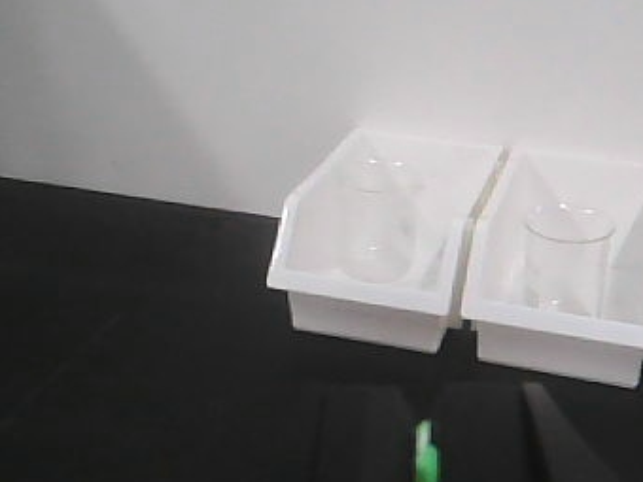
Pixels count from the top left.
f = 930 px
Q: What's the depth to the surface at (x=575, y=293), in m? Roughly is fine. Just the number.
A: 0.77
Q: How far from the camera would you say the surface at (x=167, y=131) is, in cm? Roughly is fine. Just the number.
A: 103
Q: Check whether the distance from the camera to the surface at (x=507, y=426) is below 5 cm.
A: Nope.
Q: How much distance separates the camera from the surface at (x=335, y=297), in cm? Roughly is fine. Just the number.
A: 76
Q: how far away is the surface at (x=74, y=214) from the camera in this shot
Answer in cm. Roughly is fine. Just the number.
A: 103
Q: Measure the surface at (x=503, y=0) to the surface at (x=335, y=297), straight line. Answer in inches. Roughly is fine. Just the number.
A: 13
